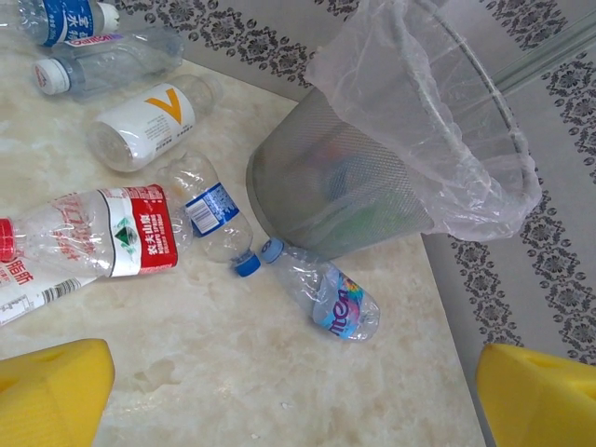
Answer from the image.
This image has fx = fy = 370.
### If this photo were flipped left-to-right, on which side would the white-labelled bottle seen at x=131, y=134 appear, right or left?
right

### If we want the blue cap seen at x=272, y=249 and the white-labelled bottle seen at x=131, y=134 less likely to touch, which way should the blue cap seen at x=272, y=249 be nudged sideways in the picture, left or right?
right

